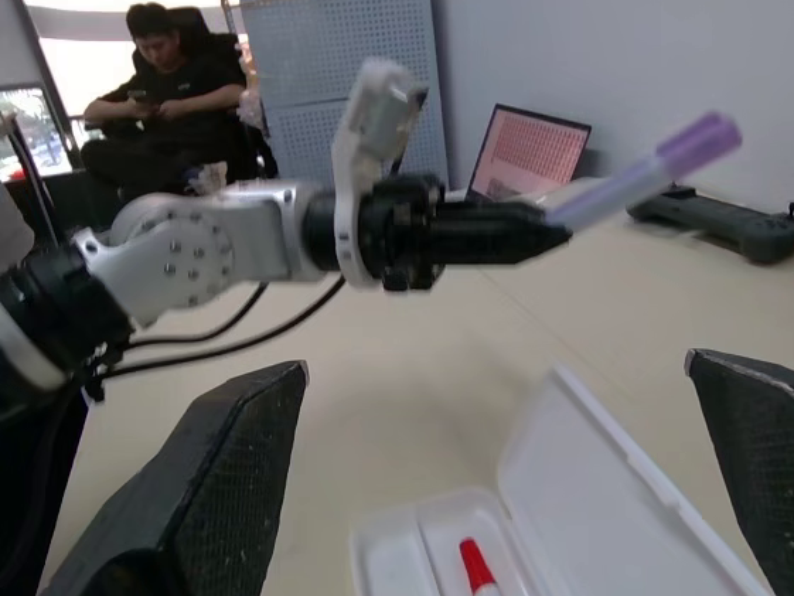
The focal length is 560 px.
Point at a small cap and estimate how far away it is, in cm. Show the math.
Pixel: (479, 574)
Edges: (461, 542), (483, 585)
Size in pixels = √((483 - 461)² + (585 - 542)²) = 48 px
Real size ≈ 2.5 cm
Distance = focal length · real size / size in pixels = 560 · 2.5 / 48 = 29.2 cm
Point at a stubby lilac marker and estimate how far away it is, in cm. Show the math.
Pixel: (674, 163)
Edges: (636, 163), (655, 194)
Size in pixels = √((655 - 636)² + (194 - 163)²) = 36 px
Real size ≈ 1.8 cm
Distance = focal length · real size / size in pixels = 560 · 1.8 / 36 = 28.0 cm
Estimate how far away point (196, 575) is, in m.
0.060
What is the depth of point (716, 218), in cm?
64.9
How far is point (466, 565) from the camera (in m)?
0.291
